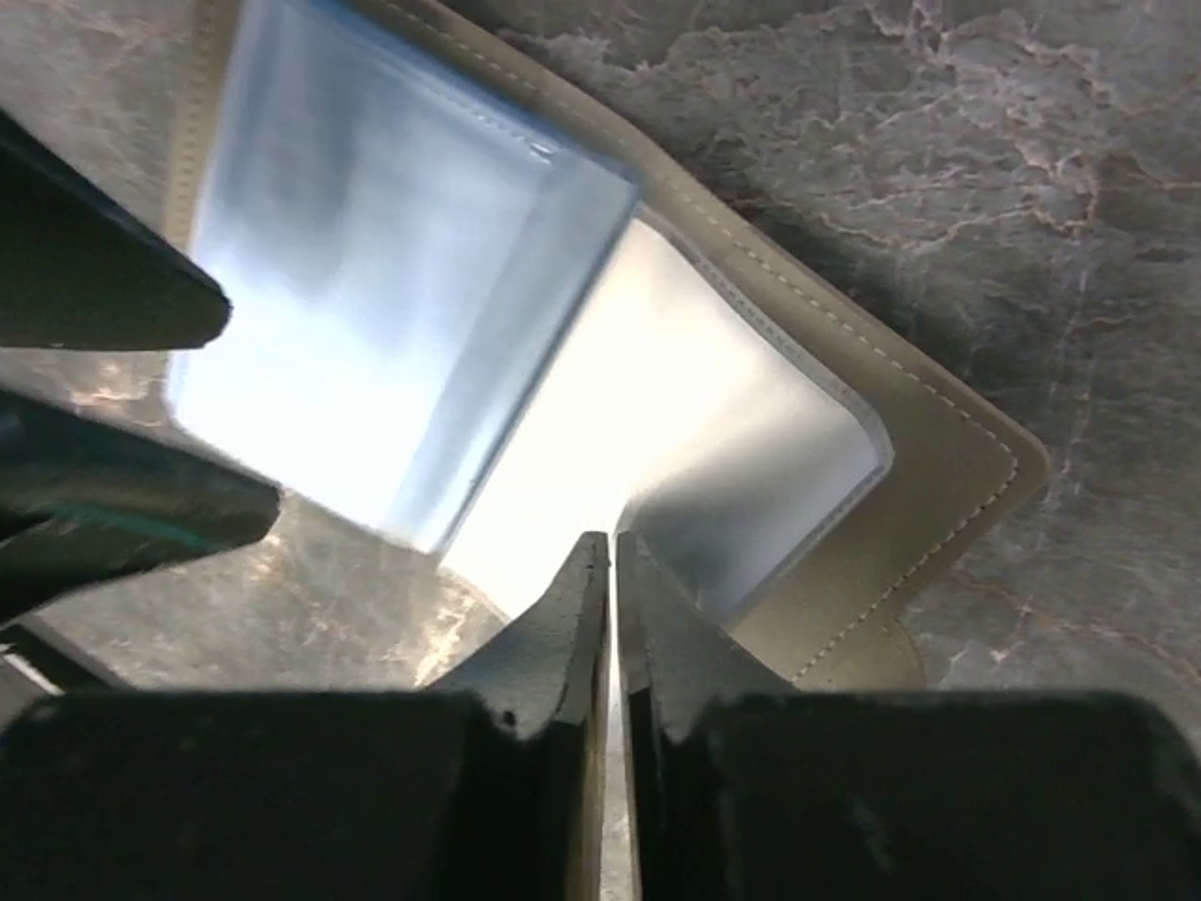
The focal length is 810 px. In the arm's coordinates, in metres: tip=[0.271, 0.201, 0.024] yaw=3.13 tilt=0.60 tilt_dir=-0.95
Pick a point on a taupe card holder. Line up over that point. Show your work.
Taupe card holder: at (959, 473)
Going straight down, the gripper lands at: (638, 517)
Offset right in the picture ≈ 0.057 m
Offset up in the picture ≈ 0.018 m
Picture right, in the arm's axes = (cos(yaw), sin(yaw)) = (cos(3.13), sin(3.13)) = (-1.000, 0.012)
Picture up, in the arm's axes = (-sin(yaw), cos(yaw)) = (-0.012, -1.000)
Move = offset right * picture right + offset up * picture up = 0.057 * (-1.000, 0.012) + 0.018 * (-0.012, -1.000) = (-0.057, -0.017) m
Goal = tip + move = (0.271, 0.201) + (-0.057, -0.017) = (0.214, 0.184) m
Length of the move = sqrt((-0.057)^2 + (-0.017)^2) = 0.059 m
Lined up already (within 0.02 m)? 0.059 >= 0.02, so no
